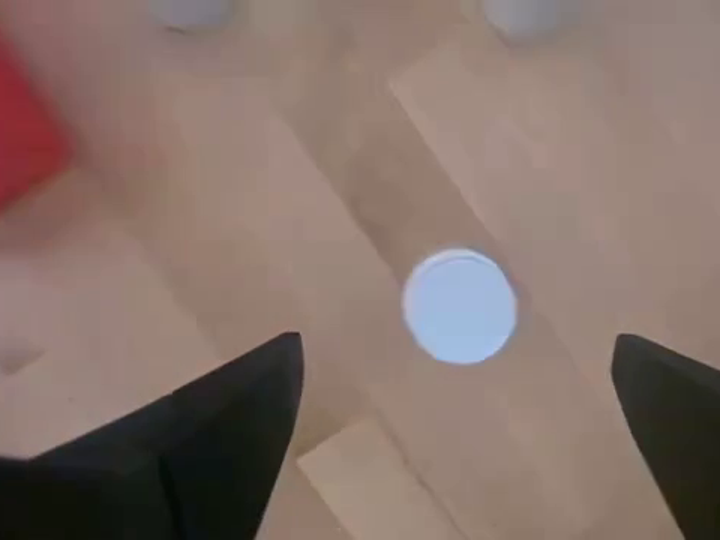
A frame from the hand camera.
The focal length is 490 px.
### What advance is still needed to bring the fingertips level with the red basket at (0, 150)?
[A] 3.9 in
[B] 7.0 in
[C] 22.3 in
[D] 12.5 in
[A] 3.9 in

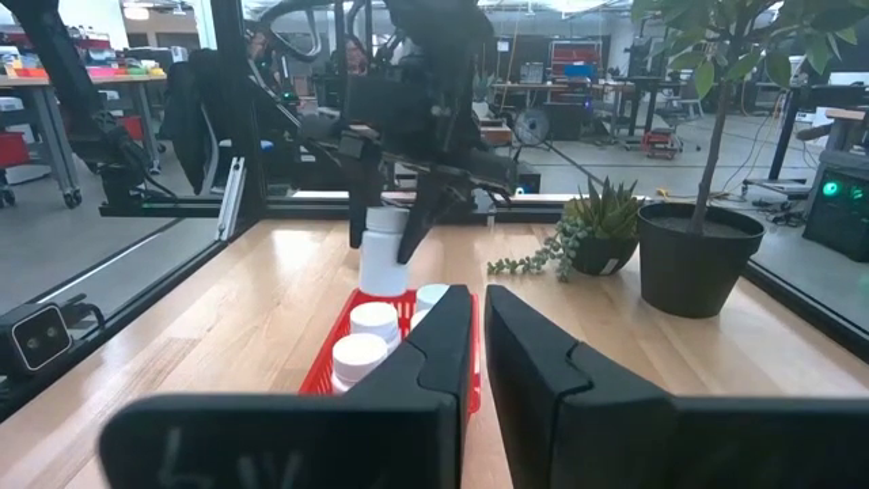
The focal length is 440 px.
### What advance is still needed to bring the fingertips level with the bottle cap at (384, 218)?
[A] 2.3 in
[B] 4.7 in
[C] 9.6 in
[C] 9.6 in

